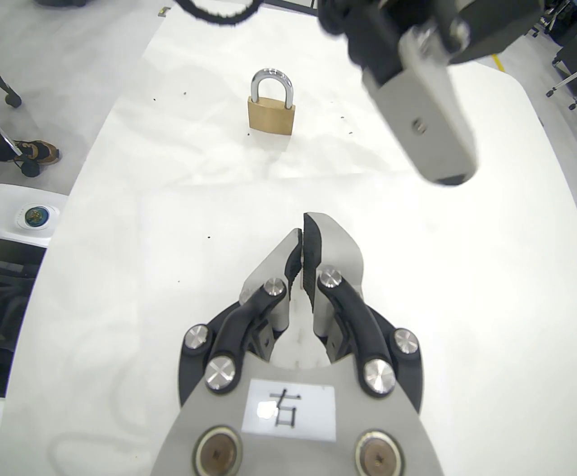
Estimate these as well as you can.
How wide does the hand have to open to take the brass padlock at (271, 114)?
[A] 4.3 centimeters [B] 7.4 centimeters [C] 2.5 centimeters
[A] 4.3 centimeters

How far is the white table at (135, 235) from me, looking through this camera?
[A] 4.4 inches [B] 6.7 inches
[B] 6.7 inches

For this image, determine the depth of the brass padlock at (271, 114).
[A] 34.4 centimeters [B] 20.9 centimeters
[B] 20.9 centimeters

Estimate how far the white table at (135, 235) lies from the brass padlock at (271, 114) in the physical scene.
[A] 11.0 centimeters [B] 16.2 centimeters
[B] 16.2 centimeters

